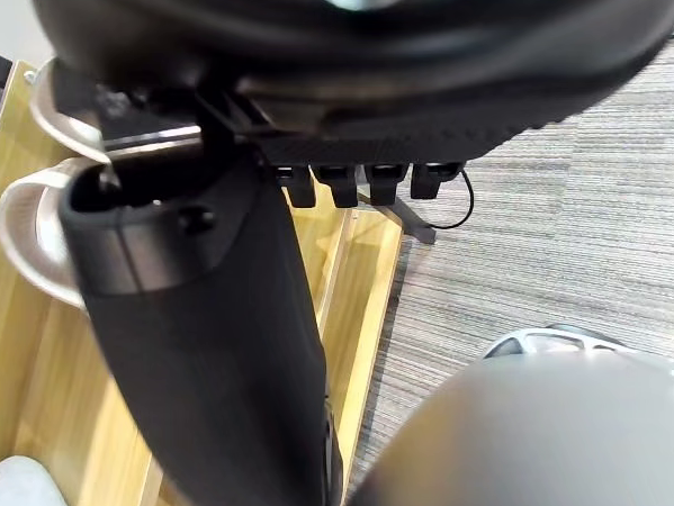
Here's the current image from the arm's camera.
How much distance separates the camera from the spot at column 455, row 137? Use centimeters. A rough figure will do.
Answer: around 6 cm
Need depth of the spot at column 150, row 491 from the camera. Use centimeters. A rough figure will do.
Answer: around 24 cm
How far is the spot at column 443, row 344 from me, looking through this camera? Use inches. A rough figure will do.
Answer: around 22 in
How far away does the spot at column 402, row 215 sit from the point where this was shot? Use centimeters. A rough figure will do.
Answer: around 48 cm
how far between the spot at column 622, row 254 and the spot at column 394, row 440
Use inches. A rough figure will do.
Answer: around 20 in
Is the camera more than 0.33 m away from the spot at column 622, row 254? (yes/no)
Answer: yes
